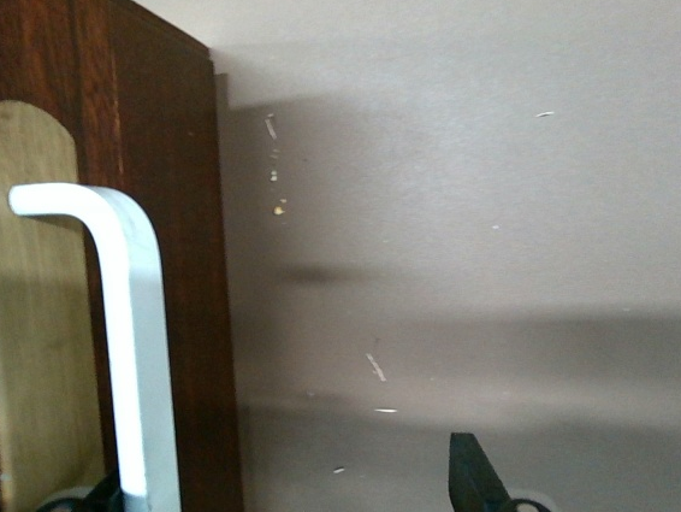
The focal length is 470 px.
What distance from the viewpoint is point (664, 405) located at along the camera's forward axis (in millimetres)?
206

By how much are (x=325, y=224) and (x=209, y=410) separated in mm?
115

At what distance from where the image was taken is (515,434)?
22.7 centimetres

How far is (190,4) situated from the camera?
26.8 cm

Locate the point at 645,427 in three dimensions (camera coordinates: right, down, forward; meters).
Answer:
(0.139, 0.078, 0.209)

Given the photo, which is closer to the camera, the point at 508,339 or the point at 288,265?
the point at 508,339

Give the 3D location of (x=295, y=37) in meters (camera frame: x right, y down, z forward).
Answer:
(-0.024, -0.116, 0.250)

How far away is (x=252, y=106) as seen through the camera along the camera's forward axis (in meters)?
0.261

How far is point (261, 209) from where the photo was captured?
10.38 inches

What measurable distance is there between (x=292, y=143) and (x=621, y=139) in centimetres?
15.8

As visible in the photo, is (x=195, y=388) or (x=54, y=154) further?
(x=195, y=388)

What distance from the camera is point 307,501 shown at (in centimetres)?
26.7

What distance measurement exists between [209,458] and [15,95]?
18.9 centimetres

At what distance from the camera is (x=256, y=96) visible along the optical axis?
260mm

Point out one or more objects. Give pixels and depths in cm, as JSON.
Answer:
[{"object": "handle", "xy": [136, 371], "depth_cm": 11.4}]

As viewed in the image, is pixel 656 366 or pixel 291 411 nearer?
pixel 656 366

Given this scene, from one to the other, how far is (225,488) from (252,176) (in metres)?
0.174

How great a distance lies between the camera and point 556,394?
22.0cm
